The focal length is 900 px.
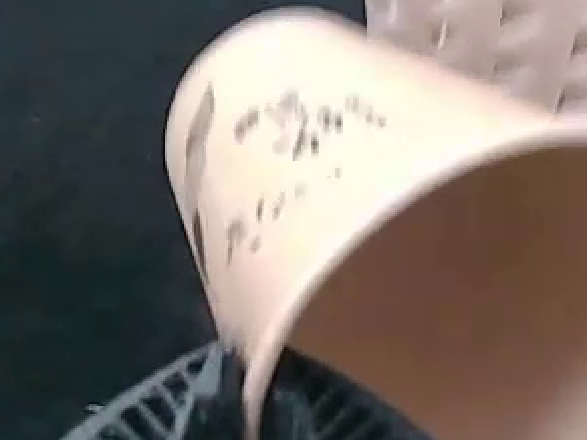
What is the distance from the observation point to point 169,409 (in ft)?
0.38

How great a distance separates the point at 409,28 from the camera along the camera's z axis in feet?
0.62

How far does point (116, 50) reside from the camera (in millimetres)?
298

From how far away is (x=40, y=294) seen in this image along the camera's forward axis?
260 mm

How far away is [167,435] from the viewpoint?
110 millimetres

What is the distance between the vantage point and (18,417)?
0.800 ft

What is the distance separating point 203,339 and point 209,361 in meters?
0.12

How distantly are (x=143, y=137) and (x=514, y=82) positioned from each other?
137mm

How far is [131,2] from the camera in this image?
307 millimetres

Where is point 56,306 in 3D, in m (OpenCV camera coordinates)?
(-0.068, 0.025, 0.258)

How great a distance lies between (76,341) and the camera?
25.3 cm

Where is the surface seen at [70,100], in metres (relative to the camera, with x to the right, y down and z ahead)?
(-0.072, -0.039, 0.290)

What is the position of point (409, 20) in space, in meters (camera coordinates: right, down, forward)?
(0.024, -0.041, 0.186)

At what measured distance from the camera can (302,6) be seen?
29.9 centimetres
